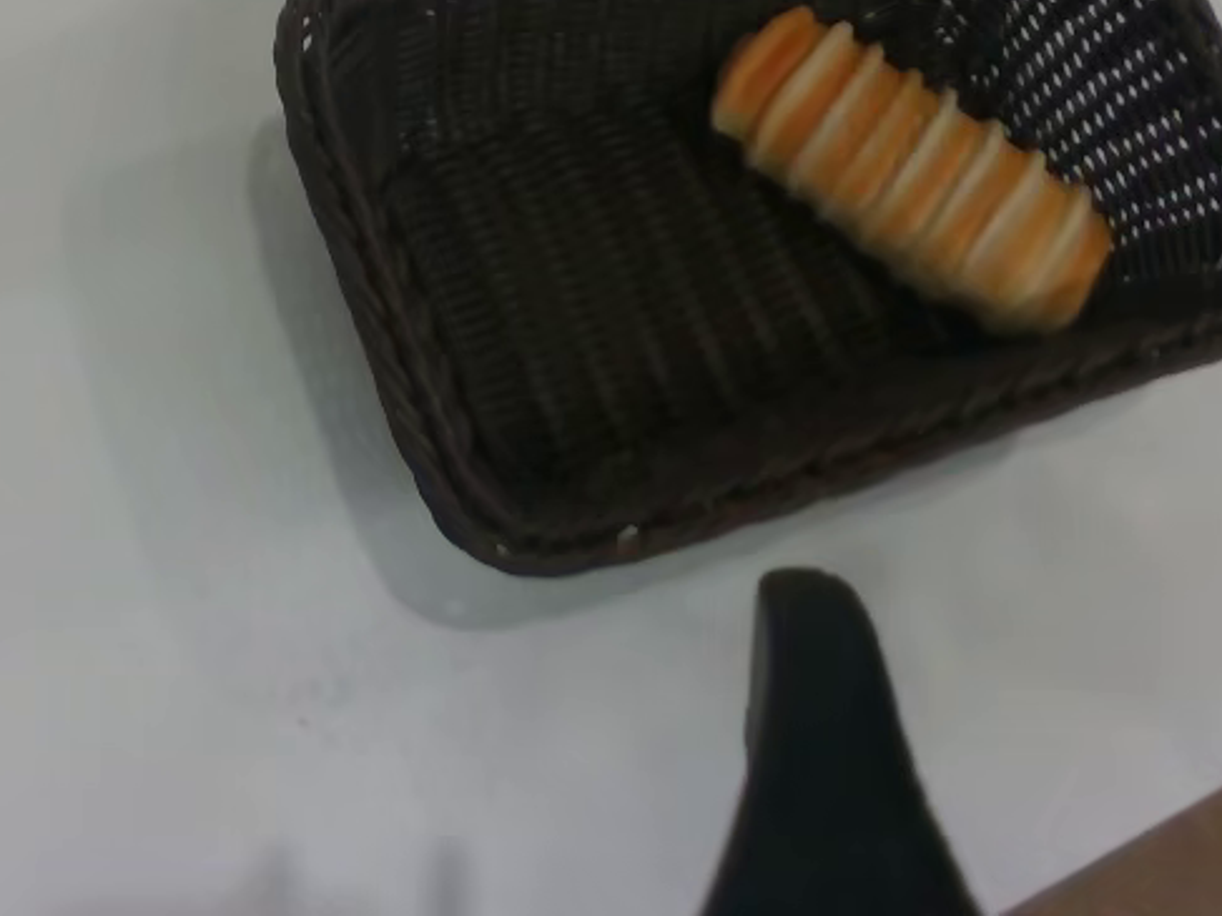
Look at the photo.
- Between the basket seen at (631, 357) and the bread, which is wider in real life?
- the basket
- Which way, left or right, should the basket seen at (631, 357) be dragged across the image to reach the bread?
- right
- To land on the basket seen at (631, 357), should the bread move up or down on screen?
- down
